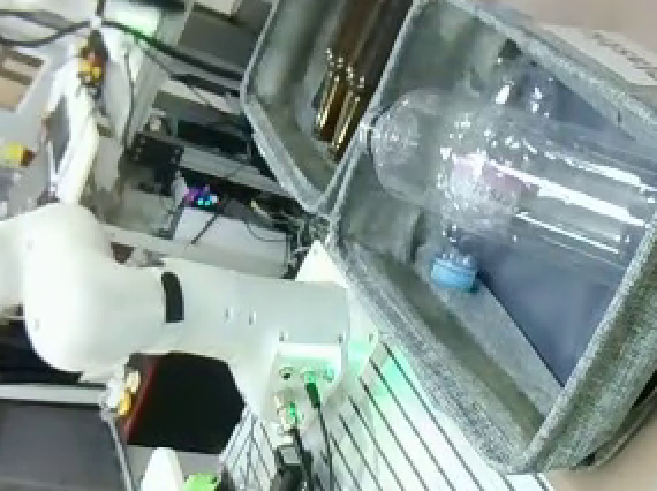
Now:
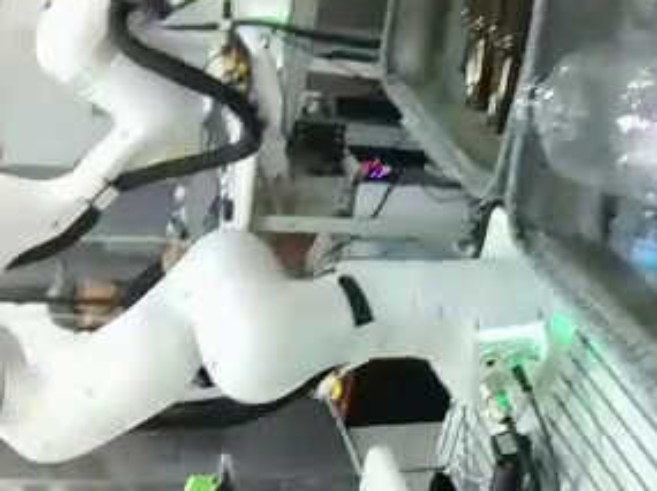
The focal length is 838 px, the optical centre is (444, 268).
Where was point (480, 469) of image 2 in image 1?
[260, 483]
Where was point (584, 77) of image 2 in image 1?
[421, 113]
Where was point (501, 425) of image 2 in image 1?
[287, 436]
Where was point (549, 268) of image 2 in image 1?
[359, 273]
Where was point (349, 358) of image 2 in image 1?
[156, 348]
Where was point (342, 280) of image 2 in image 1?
[164, 275]
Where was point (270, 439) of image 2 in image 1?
[50, 448]
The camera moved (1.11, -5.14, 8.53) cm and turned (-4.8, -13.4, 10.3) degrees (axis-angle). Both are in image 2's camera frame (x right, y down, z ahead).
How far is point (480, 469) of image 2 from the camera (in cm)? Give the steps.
Same point in image 1: (260, 483)
Lens distortion: too large to triangulate
Depth ~ 108.3 cm
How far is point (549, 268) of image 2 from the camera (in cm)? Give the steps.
Same point in image 1: (359, 273)
Lens distortion: small
Without the rotation = (359, 273) rotated by (4.8, 13.4, -10.3) degrees = (551, 200)
Disparity in y = 200 - 268 = -68 px
Pixels from centre = 200 - 268 = -68 px
Depth = (focal length * move down - pixels from centre * move ahead) / disparity = (838 * (-5.14) - (-68) * 8.53) / (-68) = (-4307.32 - (-580.04)) / (-68) = -3727.28 / (-68) = 54.8 cm
